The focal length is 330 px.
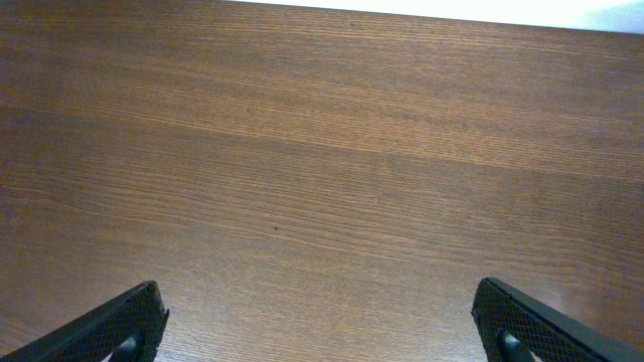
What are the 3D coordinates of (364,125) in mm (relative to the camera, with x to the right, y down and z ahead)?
(44, -59, 342)

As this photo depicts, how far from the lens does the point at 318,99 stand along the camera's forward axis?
13.72 inches

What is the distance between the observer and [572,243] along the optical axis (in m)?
0.314

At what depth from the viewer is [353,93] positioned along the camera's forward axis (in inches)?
13.62

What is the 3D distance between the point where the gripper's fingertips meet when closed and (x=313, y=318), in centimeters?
25.6

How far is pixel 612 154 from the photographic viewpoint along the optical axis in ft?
1.042

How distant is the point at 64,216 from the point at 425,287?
1.300 ft

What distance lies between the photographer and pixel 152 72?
36.8 cm

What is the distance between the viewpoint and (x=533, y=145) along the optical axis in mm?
326

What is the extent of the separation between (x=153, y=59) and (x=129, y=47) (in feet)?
0.112

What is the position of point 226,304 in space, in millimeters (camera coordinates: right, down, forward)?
(-99, 127, 337)

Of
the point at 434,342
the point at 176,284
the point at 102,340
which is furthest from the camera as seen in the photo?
the point at 176,284

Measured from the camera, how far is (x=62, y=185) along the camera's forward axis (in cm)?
36.4

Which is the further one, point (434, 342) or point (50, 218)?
point (50, 218)

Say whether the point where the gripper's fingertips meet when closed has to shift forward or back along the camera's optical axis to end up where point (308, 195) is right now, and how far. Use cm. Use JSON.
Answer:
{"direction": "forward", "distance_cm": 24.5}

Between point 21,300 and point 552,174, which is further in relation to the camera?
point 21,300

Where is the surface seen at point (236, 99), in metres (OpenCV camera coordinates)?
(-0.094, -0.090, 0.356)

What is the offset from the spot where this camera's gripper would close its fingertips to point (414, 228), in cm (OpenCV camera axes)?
(9.3, 1.4, 23.3)

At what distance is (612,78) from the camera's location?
32.4 centimetres

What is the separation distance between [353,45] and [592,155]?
264 millimetres

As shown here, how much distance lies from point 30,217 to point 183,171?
18.5cm

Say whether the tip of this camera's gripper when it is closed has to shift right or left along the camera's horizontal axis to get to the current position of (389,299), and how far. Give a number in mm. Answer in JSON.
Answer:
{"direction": "right", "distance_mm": 68}

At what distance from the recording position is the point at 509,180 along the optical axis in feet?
1.067

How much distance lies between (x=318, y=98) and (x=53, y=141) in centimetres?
30.7

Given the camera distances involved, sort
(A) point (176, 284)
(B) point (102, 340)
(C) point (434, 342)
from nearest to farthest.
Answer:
(B) point (102, 340) → (C) point (434, 342) → (A) point (176, 284)

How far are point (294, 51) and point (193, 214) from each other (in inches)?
8.14

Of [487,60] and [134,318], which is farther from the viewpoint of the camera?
[487,60]
